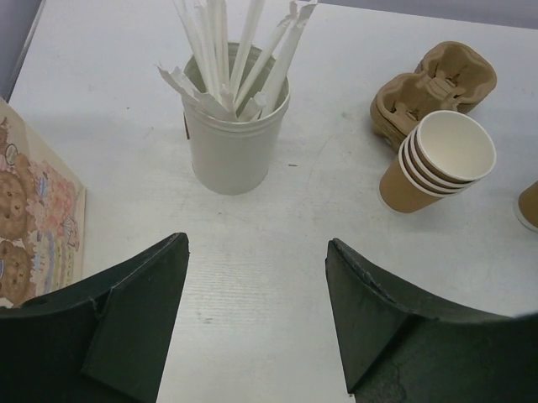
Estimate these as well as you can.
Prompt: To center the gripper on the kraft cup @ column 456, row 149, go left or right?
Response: right

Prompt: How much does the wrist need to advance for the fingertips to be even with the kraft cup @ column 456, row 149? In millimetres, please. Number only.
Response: 206

